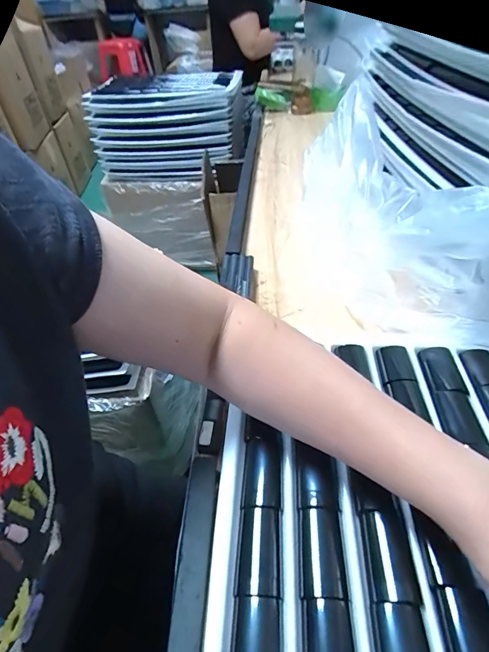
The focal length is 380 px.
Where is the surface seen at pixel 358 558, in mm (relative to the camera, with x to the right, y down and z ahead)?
(82, 168, 271)

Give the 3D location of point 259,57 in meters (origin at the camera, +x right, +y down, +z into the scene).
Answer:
(0.056, -1.007, 1.408)

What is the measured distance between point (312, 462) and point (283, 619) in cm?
10.9

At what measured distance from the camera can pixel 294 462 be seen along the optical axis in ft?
1.05

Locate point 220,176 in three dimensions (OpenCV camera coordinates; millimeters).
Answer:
(-71, -447, 1125)

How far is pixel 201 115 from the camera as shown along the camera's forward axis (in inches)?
50.55

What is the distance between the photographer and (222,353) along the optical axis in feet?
0.98

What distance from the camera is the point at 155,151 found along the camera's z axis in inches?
52.95

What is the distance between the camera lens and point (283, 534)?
11.26 inches

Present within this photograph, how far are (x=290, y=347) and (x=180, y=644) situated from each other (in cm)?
20.8

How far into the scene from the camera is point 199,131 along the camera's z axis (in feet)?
4.22

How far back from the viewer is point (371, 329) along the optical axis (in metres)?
0.44

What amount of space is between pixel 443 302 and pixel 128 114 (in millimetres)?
1297

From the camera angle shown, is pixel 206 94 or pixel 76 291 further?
pixel 206 94

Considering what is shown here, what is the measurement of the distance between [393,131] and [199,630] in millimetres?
666

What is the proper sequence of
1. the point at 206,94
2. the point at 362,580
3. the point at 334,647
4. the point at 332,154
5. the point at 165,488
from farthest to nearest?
1. the point at 206,94
2. the point at 332,154
3. the point at 165,488
4. the point at 362,580
5. the point at 334,647

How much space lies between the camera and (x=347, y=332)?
48.1 centimetres

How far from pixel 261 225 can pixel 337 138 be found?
21.9 centimetres

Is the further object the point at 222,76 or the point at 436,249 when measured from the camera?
the point at 222,76

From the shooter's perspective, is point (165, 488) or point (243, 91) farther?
point (243, 91)

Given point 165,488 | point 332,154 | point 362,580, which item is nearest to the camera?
point 362,580

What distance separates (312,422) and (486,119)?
323 mm

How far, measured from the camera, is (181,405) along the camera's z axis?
800mm
